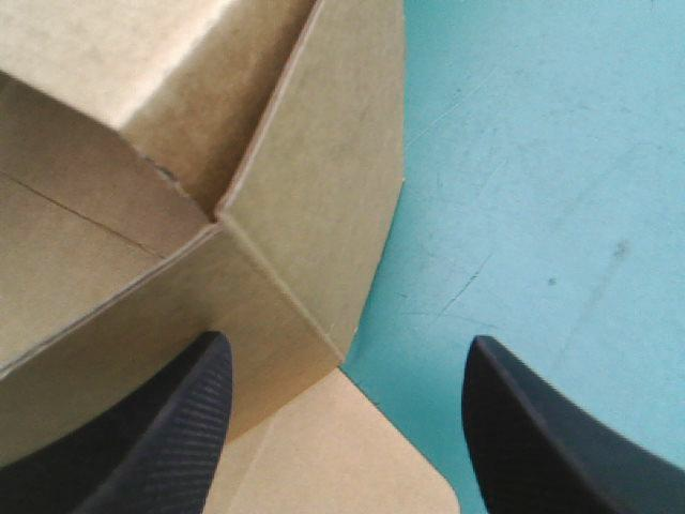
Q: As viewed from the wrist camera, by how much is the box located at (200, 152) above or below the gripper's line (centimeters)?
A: Up: 5.1 cm
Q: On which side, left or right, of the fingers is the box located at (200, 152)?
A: Left
